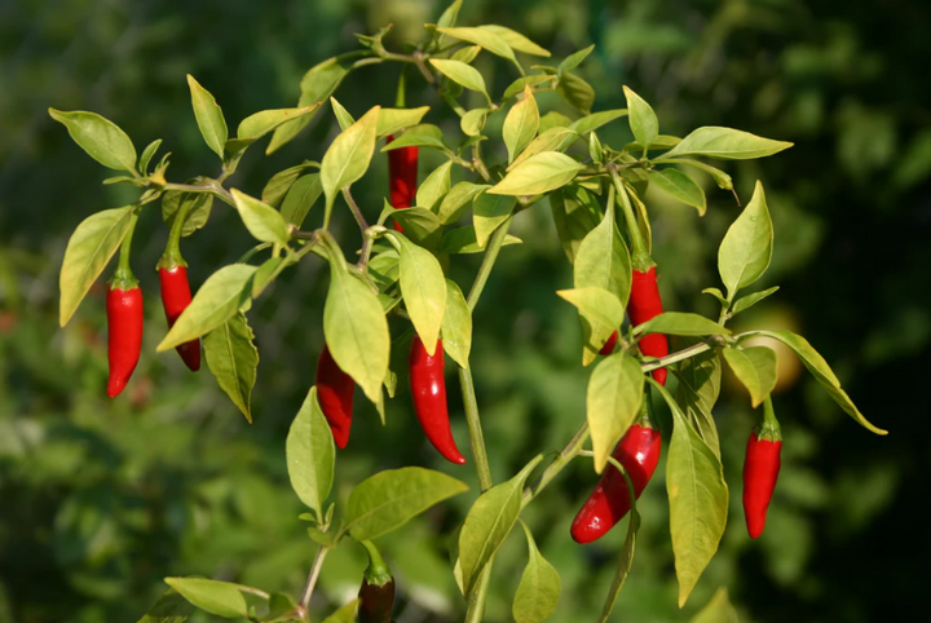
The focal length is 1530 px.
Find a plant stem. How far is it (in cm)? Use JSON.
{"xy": [475, 429], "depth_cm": 68.1}
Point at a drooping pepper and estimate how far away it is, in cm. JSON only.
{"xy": [123, 319], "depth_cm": 69.0}
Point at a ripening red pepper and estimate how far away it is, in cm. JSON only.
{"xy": [762, 471], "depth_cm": 66.6}
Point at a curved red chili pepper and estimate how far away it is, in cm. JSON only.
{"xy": [432, 397], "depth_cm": 66.4}
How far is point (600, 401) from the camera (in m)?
0.561
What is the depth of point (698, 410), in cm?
66.4
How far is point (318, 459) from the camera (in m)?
0.633
